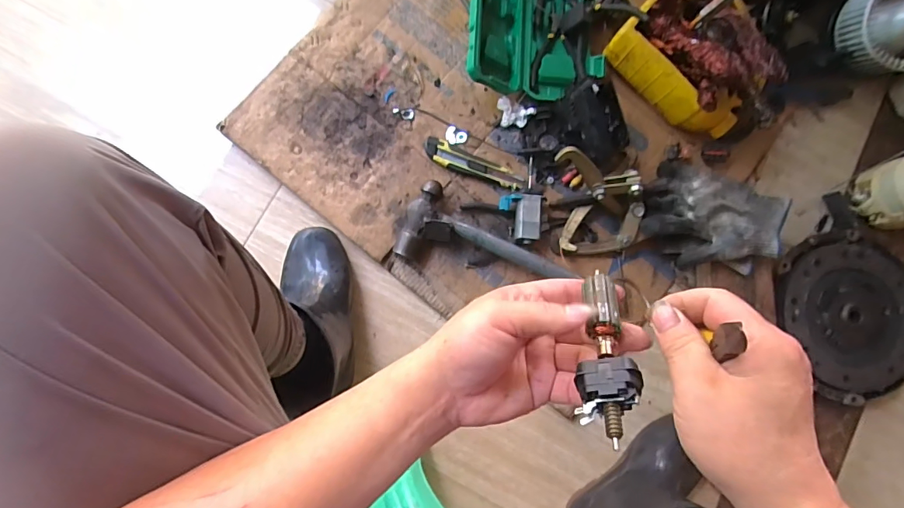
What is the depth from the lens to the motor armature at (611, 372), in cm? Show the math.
Edge pixels: (597, 270), (584, 425)
Physical size across the line of sight ≈ 9.5 cm
Size in the image = sqrt((597 - 584)^2 + (425 - 270)^2) = 156 px
Focal length ≈ 460 px
Distance = focal length * physical size / size in the image = 460 * 9.5 / 156 = 28.0 cm
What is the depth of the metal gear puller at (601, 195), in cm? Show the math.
Edge pixels: (574, 146), (574, 254)
Physical size across the line of sight ≈ 15.5 cm
Size in the image = 254 - 146 = 108 px
Distance = focal length * physical size / size in the image = 460 * 15.5 / 108 = 66.0 cm
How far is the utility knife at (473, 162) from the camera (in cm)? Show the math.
Edge pixels: (424, 143), (523, 188)
Physical size across the line of sight ≈ 16.7 cm
Size in the image = sqrt((523 - 424)^2 + (188 - 143)^2) = 109 px
Distance = focal length * physical size / size in the image = 460 * 16.7 / 109 = 70.5 cm
